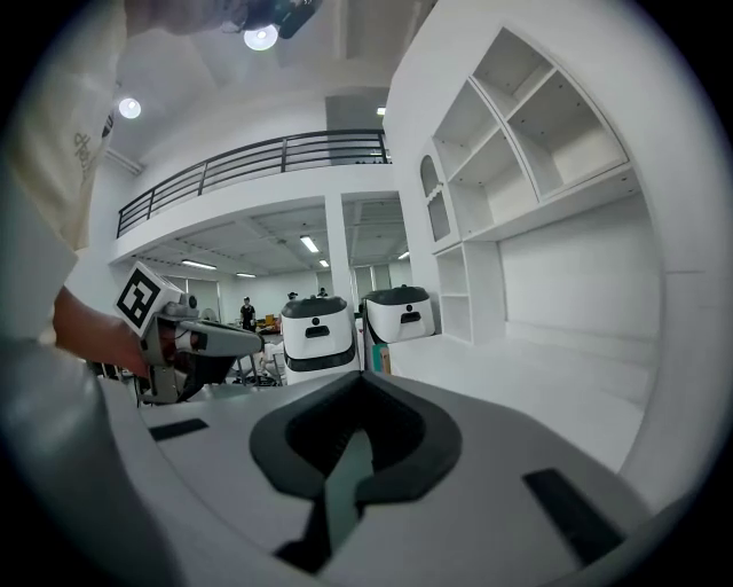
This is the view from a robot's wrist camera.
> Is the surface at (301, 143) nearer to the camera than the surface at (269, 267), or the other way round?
The surface at (301, 143) sits closer.
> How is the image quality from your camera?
The view is fairly well lit but strongly curved by a fisheye lens, with dark corners and a slightly soft look.
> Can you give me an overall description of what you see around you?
I'm in a bright, white-walled indoor space with an upper level behind a dark metal railing and an open area beneath it. Empty white shelving stands above a white surface on the right, and two white containers or machines with black tops are in the middle. On the left, a person is holding a gripper-like device with a black-and-white square marker on it, and other people are visible in the background.
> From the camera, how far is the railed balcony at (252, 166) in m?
The railed balcony at (252, 166) sits about 2.16 metres away.
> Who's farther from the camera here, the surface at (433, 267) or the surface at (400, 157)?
The farther one is the surface at (400, 157).
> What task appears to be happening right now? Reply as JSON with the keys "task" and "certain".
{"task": "a person seems to be using hand-held gripper devices, possibly to record a manipulation demonstration near the white shelving", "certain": false}
